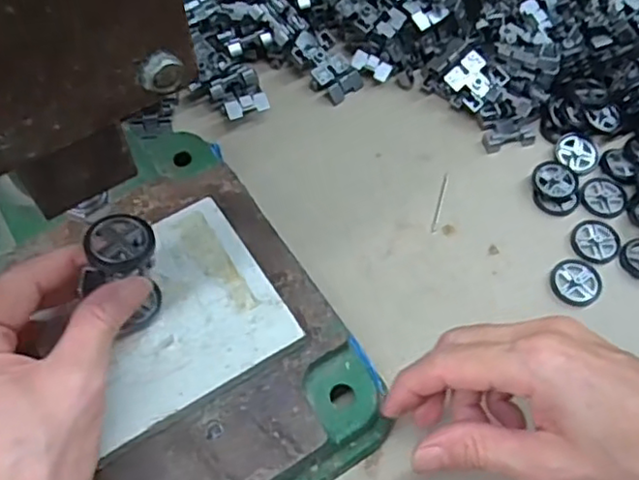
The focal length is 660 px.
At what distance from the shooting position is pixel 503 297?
37.0 cm

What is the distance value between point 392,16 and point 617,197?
185mm

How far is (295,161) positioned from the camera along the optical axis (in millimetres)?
417

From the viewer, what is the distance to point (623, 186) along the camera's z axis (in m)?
0.401

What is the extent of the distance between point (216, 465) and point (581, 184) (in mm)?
274

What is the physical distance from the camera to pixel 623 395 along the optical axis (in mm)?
241

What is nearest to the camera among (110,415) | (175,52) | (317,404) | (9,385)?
(175,52)

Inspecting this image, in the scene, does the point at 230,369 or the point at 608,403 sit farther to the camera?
the point at 230,369

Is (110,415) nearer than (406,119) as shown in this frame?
Yes

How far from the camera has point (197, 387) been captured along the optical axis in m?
0.291

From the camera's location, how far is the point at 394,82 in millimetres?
450

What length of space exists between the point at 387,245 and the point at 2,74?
0.268m

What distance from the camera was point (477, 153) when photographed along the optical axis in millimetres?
423

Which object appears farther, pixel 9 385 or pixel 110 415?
pixel 110 415

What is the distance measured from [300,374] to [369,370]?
0.127 feet

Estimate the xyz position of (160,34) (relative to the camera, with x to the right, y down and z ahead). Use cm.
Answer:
(-4.1, -5.3, 16.8)

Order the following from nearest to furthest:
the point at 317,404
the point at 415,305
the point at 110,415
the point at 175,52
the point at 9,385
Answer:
the point at 175,52
the point at 9,385
the point at 110,415
the point at 317,404
the point at 415,305

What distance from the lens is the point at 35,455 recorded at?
226mm

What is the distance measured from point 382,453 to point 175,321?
121 millimetres

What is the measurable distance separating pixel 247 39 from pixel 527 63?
0.608 ft

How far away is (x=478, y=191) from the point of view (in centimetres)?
40.5

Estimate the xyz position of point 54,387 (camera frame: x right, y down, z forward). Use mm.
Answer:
(-97, 54, 240)

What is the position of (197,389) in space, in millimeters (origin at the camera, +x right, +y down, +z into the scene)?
(-54, 66, 290)
